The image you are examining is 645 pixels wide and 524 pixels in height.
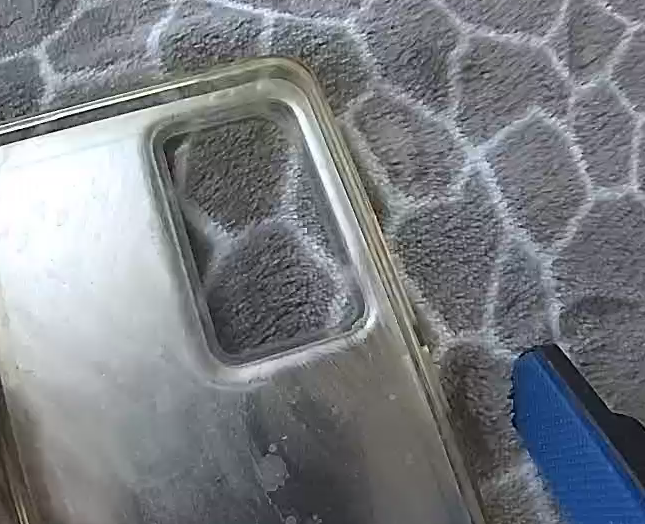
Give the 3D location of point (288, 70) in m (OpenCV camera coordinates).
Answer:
(-0.007, -0.042, 0.132)

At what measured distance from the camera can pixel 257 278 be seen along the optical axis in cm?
11.6

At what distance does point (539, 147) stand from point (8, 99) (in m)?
0.12

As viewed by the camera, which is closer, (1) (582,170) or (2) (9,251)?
(2) (9,251)

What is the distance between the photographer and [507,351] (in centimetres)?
11.8

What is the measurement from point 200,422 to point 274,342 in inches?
0.78

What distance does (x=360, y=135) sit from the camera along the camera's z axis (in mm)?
129

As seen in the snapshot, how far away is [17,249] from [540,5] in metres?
0.14

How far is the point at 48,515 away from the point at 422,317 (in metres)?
0.08

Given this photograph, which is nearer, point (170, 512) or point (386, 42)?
point (170, 512)

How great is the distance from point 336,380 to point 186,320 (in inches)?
1.17

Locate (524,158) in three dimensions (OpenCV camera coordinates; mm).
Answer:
(45, -22, 131)

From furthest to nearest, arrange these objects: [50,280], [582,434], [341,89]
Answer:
[341,89]
[50,280]
[582,434]

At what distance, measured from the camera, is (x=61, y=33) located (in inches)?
5.13

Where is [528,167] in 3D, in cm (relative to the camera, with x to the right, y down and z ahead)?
(4.6, -2.0, 13.0)

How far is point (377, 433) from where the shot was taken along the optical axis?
11.0cm

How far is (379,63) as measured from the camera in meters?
0.13

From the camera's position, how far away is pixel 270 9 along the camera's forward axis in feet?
0.45

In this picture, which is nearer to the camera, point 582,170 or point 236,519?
point 236,519

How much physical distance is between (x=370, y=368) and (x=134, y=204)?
0.06 meters

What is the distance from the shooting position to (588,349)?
0.12m

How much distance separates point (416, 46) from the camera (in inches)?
5.37

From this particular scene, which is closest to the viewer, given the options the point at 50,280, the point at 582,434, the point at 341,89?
the point at 582,434
